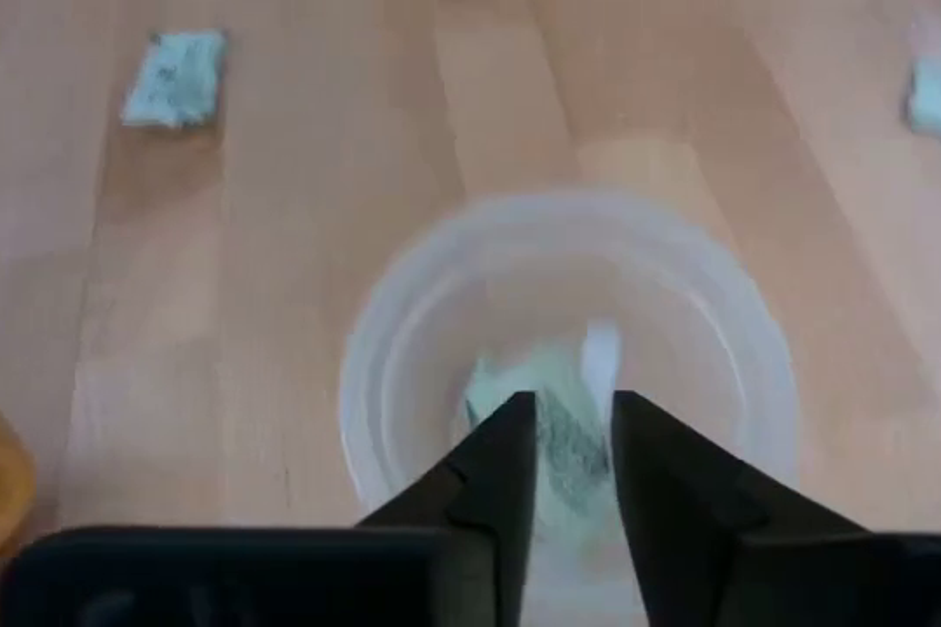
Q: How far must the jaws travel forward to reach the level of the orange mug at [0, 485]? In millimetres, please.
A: ~23 mm
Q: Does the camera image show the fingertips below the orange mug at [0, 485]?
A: no
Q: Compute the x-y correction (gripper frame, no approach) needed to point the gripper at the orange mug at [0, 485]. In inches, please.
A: left by 5.7 in; down by 1.3 in
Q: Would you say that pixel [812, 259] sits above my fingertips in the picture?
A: yes
